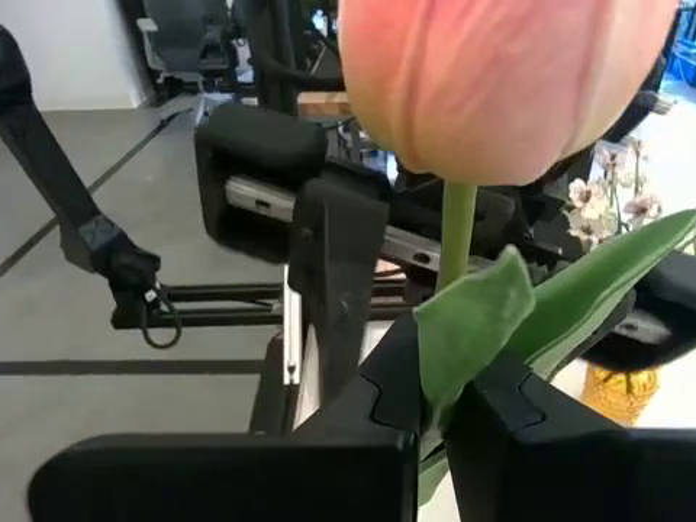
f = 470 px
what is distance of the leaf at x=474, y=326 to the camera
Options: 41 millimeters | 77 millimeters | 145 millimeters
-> 77 millimeters
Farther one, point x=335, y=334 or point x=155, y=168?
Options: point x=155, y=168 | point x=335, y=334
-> point x=155, y=168
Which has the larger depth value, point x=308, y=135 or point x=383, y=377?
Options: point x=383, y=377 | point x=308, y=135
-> point x=308, y=135
